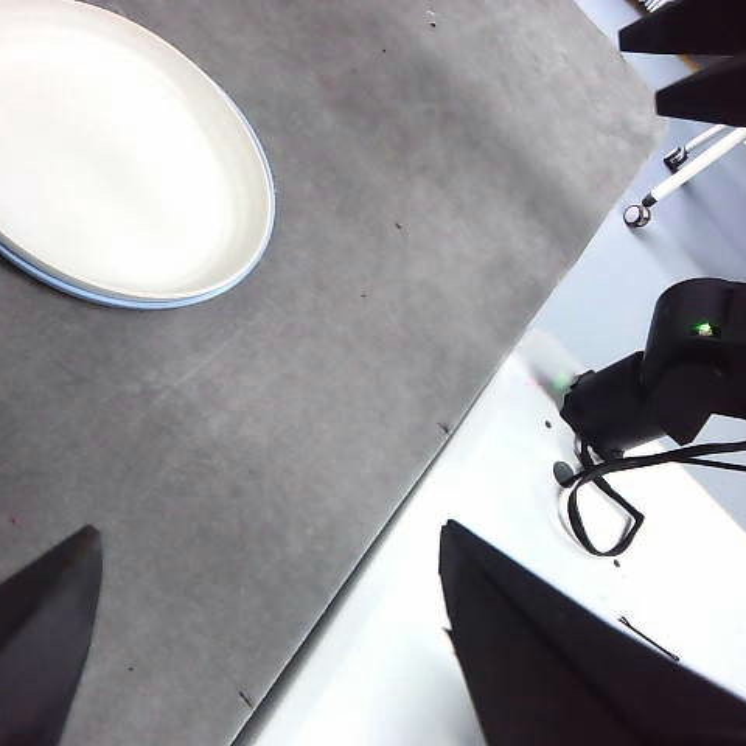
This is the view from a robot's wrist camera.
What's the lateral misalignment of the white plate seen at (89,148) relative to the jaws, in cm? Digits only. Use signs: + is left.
11.1
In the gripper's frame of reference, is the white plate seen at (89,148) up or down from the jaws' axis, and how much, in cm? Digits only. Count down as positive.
-4.9
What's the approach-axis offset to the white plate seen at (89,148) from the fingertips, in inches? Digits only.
13.4
